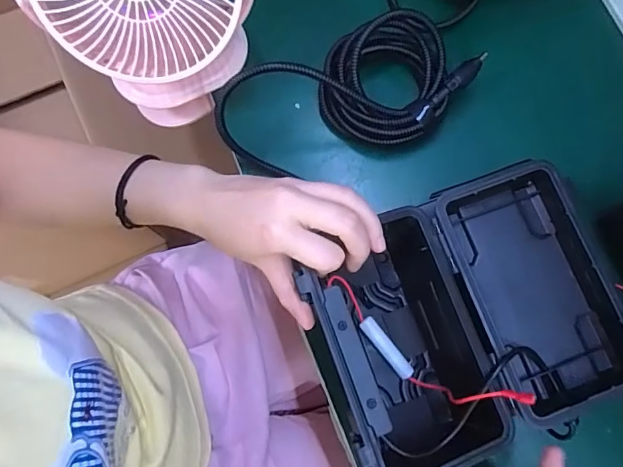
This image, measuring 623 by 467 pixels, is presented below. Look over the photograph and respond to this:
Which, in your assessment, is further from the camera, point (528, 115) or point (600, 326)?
point (528, 115)

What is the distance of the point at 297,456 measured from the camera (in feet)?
1.751

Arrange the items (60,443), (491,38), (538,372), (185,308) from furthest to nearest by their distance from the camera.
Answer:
(185,308)
(491,38)
(538,372)
(60,443)

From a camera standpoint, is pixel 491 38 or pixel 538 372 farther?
pixel 491 38

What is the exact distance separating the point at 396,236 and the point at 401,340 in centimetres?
8.8

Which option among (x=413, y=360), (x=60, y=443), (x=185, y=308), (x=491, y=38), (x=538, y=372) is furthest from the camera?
(x=185, y=308)

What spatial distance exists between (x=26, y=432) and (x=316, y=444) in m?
0.377

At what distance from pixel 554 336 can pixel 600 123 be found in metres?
0.279

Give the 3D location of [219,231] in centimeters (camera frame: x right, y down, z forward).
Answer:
(-6.4, -0.2, 33.9)

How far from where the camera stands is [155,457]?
40.4cm

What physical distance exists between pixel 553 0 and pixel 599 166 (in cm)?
18.7

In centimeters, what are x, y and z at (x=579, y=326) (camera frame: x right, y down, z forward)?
(20.6, 7.2, 34.9)

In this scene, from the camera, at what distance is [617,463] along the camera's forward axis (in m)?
0.367

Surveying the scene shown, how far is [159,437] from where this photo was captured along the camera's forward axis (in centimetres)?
41.2

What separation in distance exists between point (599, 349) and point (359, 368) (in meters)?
0.189

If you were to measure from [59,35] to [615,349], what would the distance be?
480mm

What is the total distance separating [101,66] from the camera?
1.243 ft

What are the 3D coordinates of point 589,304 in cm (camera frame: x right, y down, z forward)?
(21.6, 5.5, 35.2)

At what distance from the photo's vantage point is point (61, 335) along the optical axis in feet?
0.883

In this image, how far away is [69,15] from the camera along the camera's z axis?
361 mm

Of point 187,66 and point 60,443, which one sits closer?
point 60,443

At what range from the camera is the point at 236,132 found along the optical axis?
45.5cm

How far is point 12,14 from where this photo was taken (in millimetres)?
987
